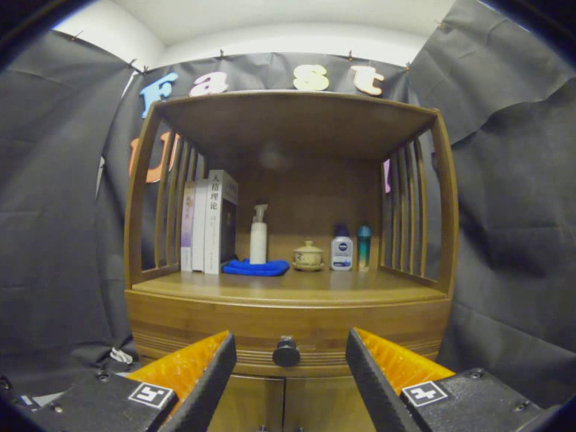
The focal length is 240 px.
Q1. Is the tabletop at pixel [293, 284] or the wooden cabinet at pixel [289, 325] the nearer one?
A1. the wooden cabinet

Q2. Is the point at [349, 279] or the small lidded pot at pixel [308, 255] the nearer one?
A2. the point at [349, 279]

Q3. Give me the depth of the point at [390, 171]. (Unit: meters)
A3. approximately 0.614 metres

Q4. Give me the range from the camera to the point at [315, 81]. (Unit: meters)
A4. approximately 1.294 metres

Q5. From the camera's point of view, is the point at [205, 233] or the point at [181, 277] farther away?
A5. the point at [205, 233]

